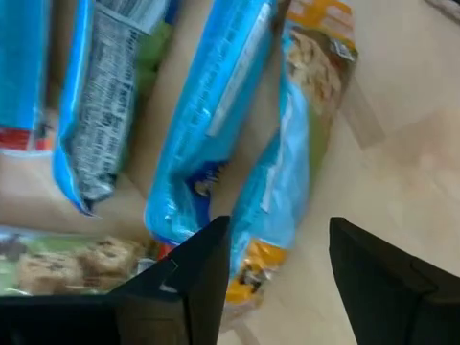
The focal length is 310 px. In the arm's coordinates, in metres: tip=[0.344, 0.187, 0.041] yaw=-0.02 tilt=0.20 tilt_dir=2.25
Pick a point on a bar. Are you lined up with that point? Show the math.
Bar: at (273, 205)
Spot straight below the gripper: (281, 225)
Offset right in the picture: about -0.003 m
Offset up in the picture: about 0.008 m
Picture right, in the arm's axes = (cos(yaw), sin(yaw)) = (cos(-0.02), sin(-0.02)) = (1.000, -0.020)
Picture up, in the arm's axes = (-sin(yaw), cos(yaw)) = (0.020, 1.000)
Move = offset right * picture right + offset up * picture up = -0.003 * (1.000, -0.020) + 0.008 * (0.020, 1.000) = (-0.003, 0.008) m
Target = tip + move = (0.344, 0.187) + (-0.003, 0.008) = (0.341, 0.195) m
Distance to move = sqrt((-0.003)^2 + 0.008^2) = 0.009 m
Lined up (within 0.02 m)? 0.009 < 0.02, so yes
